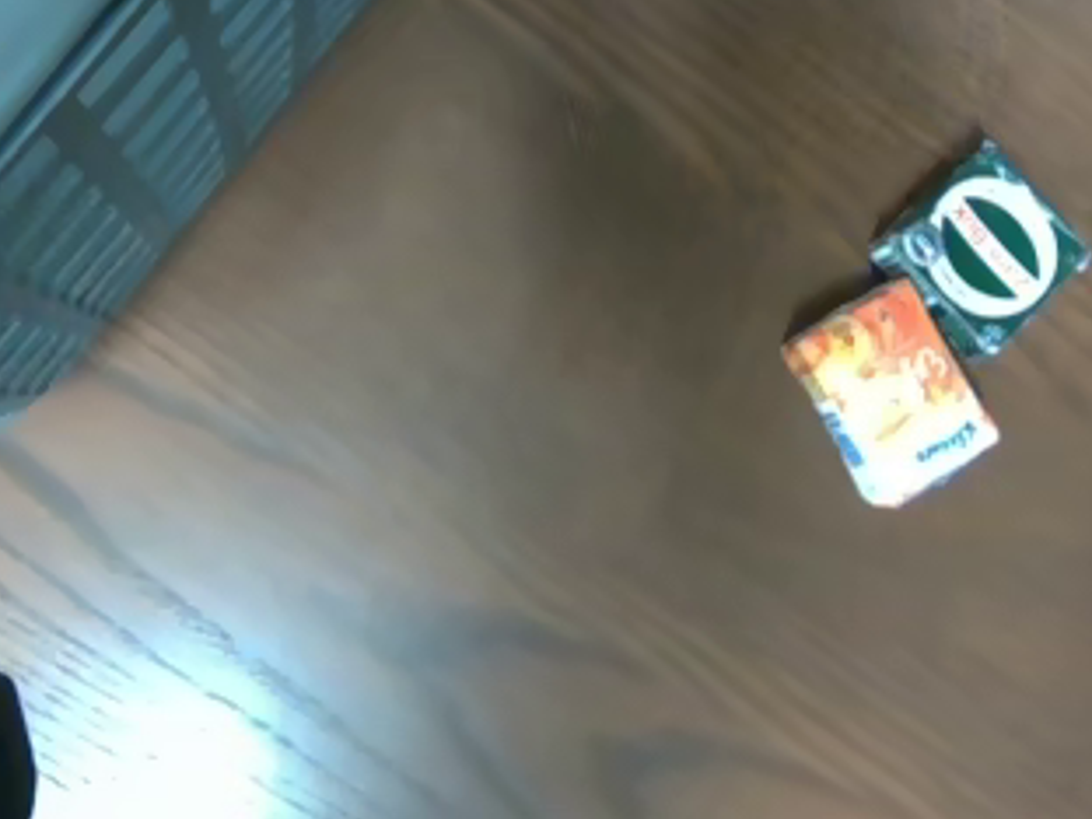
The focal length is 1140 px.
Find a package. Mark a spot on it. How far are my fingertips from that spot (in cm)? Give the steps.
Where the fingertips would meet: pixel (557, 740), depth ≈ 9.5 cm
Package: pixel (876, 365), depth ≈ 42.8 cm
Ahead = object depth - fingertip depth = 42.8 - 9.5 = 33.3 cm
Right of the fingertips ≈ 11.7 cm
Down from the fingertips ≈ -2.3 cm
Distance = √(ahead² + right² + down²) = √(33.3² + 11.7² + (-2.3)²) = 35.4 cm
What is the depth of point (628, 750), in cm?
43.0
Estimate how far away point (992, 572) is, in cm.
46.0
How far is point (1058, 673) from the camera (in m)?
0.46
